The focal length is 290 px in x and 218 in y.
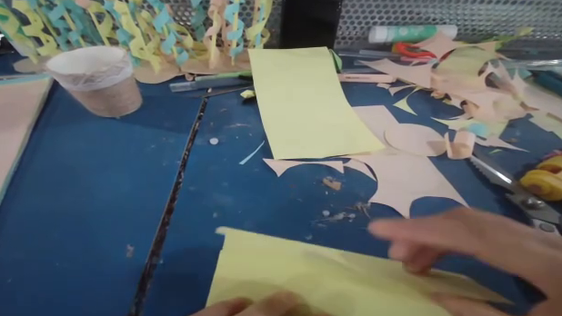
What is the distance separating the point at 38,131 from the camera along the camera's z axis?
0.875 feet

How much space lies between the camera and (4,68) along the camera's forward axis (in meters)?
0.34

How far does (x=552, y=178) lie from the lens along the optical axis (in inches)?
9.65

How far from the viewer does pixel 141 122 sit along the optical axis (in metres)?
0.29

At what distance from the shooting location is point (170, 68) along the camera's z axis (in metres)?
0.36

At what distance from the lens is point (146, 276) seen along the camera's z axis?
0.618 ft

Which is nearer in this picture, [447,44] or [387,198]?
[387,198]

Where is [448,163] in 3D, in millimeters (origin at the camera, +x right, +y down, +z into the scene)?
(153, 5, 276)

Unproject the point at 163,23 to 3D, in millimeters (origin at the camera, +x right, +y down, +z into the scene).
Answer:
(-141, -215, 316)

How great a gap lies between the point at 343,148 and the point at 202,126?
145 millimetres

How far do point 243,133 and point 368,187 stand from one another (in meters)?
0.13

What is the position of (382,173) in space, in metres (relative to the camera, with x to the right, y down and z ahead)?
(0.088, 0.016, 0.261)

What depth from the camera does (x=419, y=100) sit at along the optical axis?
1.134 feet

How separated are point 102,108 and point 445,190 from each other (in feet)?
1.09

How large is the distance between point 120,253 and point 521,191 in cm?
31.2

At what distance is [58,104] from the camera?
11.76 inches

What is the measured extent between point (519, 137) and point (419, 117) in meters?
0.10

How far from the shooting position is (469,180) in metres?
0.26

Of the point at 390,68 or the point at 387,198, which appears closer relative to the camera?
the point at 387,198

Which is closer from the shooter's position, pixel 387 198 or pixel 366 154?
pixel 387 198

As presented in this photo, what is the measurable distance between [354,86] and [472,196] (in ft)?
0.68
